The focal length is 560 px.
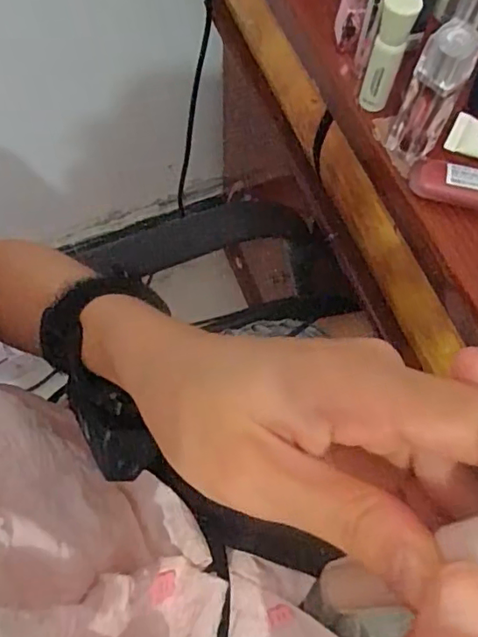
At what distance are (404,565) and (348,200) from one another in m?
0.36

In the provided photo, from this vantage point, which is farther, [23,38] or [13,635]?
[23,38]

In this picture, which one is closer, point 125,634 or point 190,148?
point 125,634

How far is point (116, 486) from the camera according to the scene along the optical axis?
1.073 ft

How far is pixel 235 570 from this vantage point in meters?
0.38

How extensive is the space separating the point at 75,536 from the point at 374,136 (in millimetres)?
270

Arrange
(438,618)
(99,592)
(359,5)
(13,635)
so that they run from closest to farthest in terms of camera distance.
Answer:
(438,618)
(13,635)
(99,592)
(359,5)

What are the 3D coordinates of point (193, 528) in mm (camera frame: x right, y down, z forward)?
(-28, 126, 345)

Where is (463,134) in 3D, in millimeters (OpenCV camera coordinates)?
(133, -109, 323)

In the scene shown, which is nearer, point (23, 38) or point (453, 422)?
point (453, 422)

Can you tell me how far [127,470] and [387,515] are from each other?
0.586 feet

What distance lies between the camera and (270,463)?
0.15 meters

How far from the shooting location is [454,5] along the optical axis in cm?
26.8

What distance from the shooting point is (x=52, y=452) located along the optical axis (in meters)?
0.29

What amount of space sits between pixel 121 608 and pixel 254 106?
580 mm

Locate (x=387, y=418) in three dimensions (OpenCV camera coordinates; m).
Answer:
(0.035, 0.024, 0.134)

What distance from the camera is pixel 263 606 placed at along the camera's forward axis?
0.38 meters

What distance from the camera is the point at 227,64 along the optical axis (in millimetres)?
647

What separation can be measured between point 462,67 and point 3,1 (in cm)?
64.9

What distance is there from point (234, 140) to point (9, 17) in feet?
1.09

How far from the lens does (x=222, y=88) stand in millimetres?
681

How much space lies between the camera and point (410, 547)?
12.8 centimetres

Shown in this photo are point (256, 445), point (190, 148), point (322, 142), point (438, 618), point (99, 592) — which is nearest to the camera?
point (438, 618)
